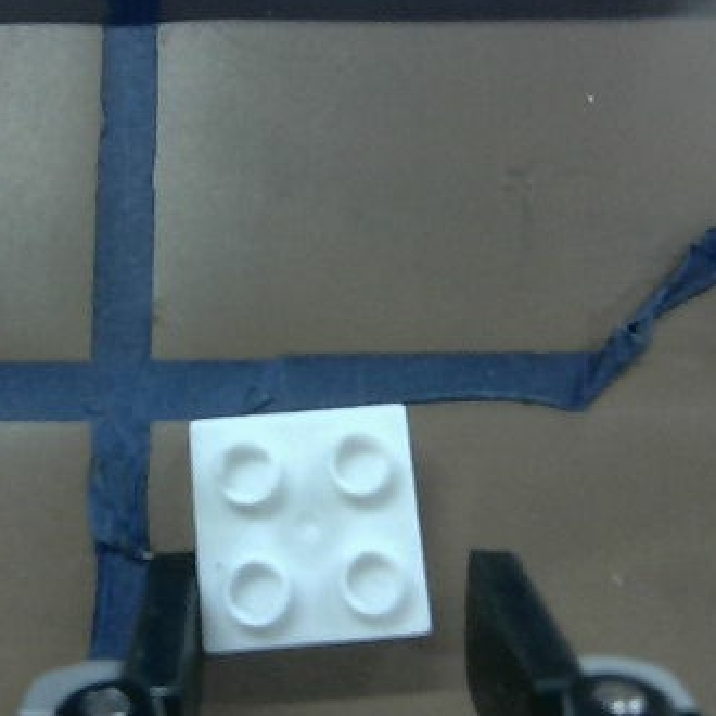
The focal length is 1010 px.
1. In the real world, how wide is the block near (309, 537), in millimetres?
32 millimetres
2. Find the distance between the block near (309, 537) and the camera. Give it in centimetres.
14.6 centimetres
